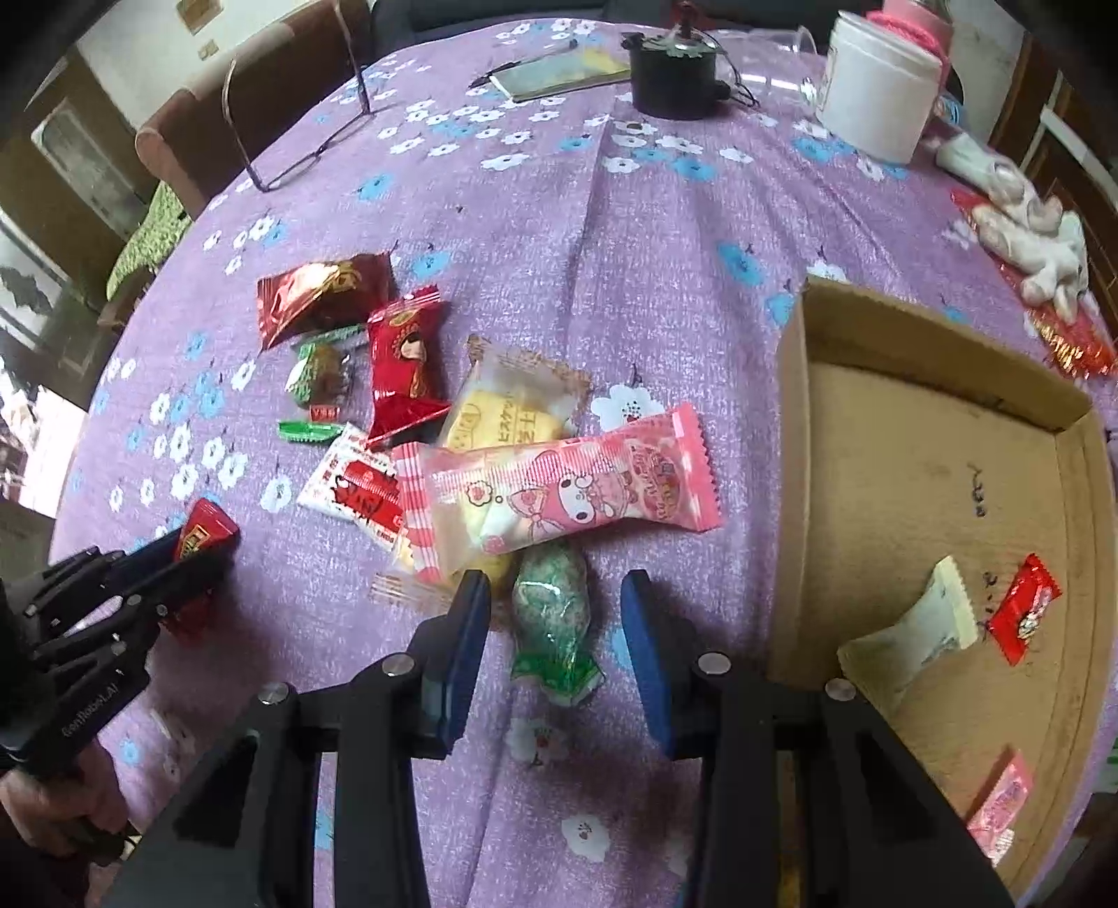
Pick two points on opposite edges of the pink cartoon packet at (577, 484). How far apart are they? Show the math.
Actual size ≈ 9.7 cm
Edges: (404, 517), (708, 461)
Size in the image = √((708 − 404)² + (517 − 461)²) = 309 px
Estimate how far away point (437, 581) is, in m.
0.12
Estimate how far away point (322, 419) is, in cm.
15.3
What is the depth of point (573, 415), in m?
0.15
